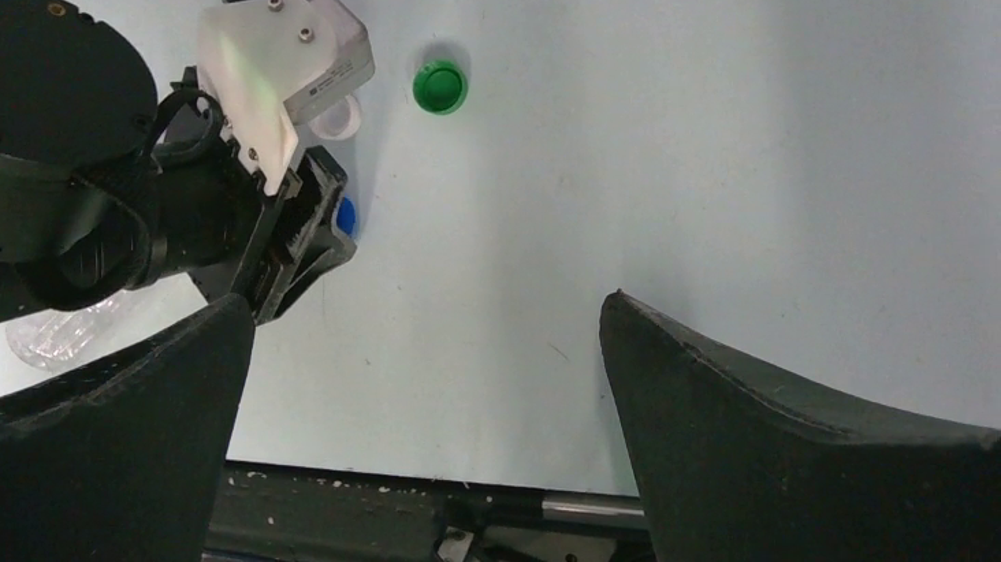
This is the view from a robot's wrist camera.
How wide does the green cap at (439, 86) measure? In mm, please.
Just about 31 mm.
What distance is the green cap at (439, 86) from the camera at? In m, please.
It's 0.339 m away.
